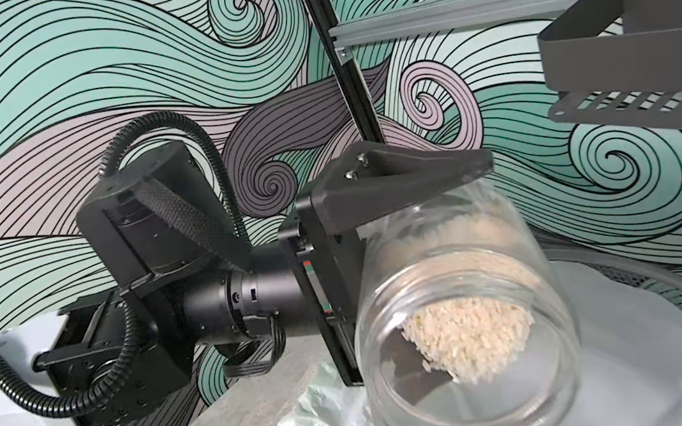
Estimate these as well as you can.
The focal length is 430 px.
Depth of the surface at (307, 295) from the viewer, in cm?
The surface at (307, 295) sits about 22.3cm away.
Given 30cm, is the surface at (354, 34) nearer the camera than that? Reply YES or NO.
NO.
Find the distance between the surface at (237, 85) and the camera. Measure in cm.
73.6cm from the camera.
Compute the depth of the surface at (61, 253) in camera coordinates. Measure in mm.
Around 628mm.
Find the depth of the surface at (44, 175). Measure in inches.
23.5in or so.
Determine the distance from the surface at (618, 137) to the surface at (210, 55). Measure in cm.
That's roughly 57.9cm.
